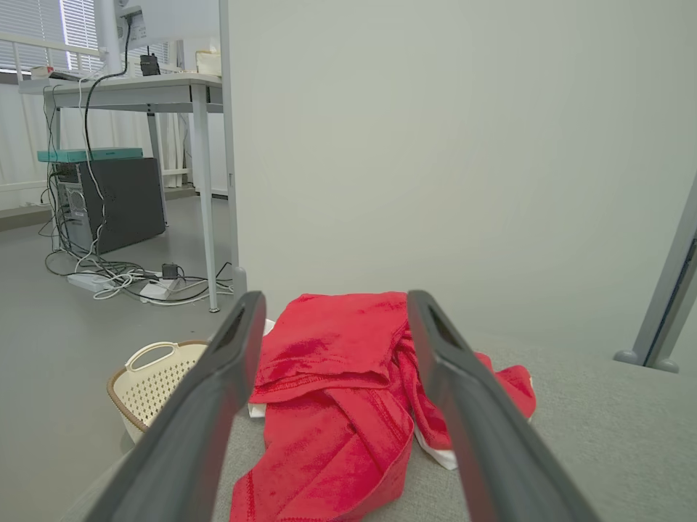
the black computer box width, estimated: 51.6 cm
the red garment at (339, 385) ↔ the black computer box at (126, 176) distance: 198.1 cm
